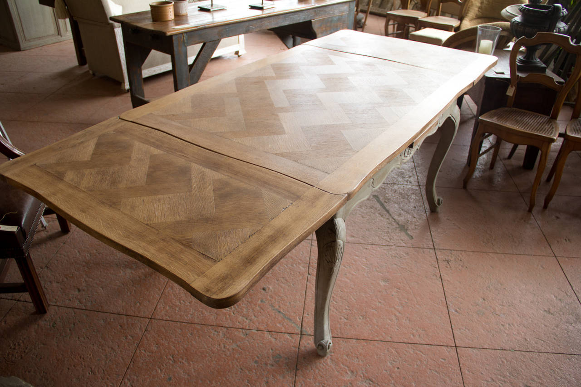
Q1. Could you check if point (573, 211) is closer to the camera than 5 feet? Write 1 for yes and 0 for no.
A1. 0

Q2. How far does the dark wooden side table near (499, 97) lie from the point of view of this shot, in feet? Tell me briefly.
A2. 11.2 feet or so.

Q3. What distance is point (74, 153) from the camera at, in feet? Tell me briefly.
A3. Somewhere near 6.1 feet.

Q4. Estimate the true distance between the dark wooden side table near (499, 97) and point (74, 153). Answer in feet. Answer in a sentence.
A4. They're about 8.6 feet apart.

Q5. Point (217, 252) closer than point (131, 162)? Write 1 for yes and 0 for no.
A5. 1

Q6. Checking: how far is point (131, 162) from point (573, 211), in feet? Tell me briefly.
A6. Around 8.5 feet.

